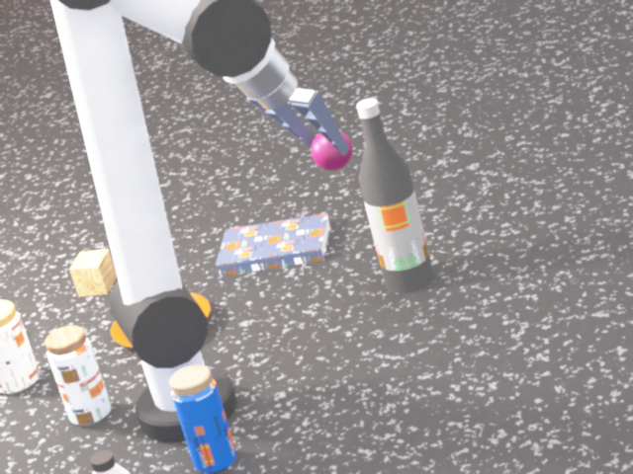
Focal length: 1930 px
Next, the distance between the jar located at [77, 375] and the spot at pixel [224, 199].
2 feet
What's the camera's distance to the bottle located at [392, 208]?
9 feet
The spot at pixel [46, 201] is how far from the spot at pixel [383, 208]?
3 feet
Distance of the jar located at [77, 375] from the lens?
9 feet
Need to know the nearer one: the ball located at [329, 153] or the spot at pixel [46, 201].
the ball located at [329, 153]
Depth estimate for the spot at pixel [210, 433], please.
8 feet
What is the direct line distance between the spot at pixel [625, 102] and the spot at pixel [210, 433]?
4 feet
Does the spot at pixel [625, 102] lie farther from the camera than the spot at pixel [440, 355]?
yes
